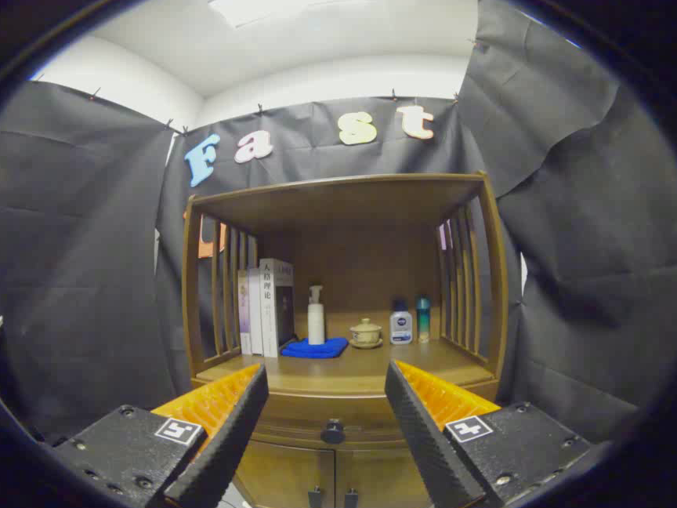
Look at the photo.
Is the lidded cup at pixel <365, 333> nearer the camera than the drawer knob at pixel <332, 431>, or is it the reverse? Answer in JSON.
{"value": "drawer knob"}
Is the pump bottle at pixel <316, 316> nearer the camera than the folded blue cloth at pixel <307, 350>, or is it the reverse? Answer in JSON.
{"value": "folded blue cloth"}
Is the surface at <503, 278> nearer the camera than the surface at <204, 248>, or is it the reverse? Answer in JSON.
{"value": "surface at <503, 278>"}
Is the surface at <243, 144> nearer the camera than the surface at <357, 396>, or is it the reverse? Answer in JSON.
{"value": "surface at <357, 396>"}
